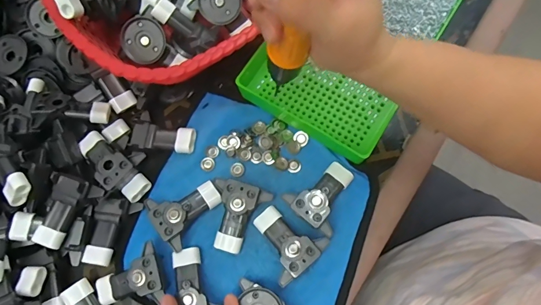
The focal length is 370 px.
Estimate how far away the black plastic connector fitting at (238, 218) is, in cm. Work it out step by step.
Endpoints: (235, 179), (235, 254)
Real size ≈ 7.1 cm
Size in pixels = 254 − 179 = 75 px
Distance = focal length × real size ÷ size in pixels = 370 × 7.1 ÷ 75 = 35.0 cm
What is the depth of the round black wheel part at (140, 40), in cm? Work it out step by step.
Endpoints: (142, 16), (142, 65)
Real size ≈ 4.7 cm
Size in pixels = 65 − 16 = 49 px
Distance = focal length × real size ÷ size in pixels = 370 × 4.7 ÷ 49 = 35.5 cm
